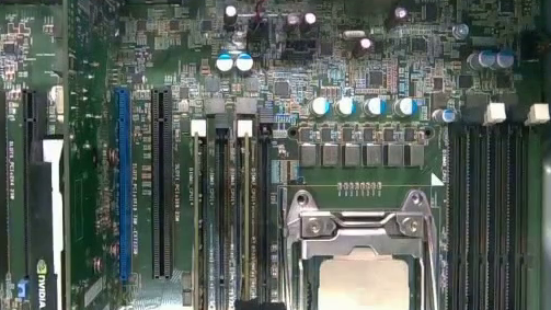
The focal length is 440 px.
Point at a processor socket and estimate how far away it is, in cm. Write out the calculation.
Position in the image: (359, 296)
Opposite edges: (318, 297), (410, 297)
Size in pixels = 410 − 318 = 92 px
Real size ≈ 4.4 cm
Distance = focal length × real size / size in pixels = 440 × 4.4 / 92 = 21.0 cm
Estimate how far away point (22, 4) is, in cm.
21.0
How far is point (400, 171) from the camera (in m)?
0.213
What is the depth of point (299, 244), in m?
0.209
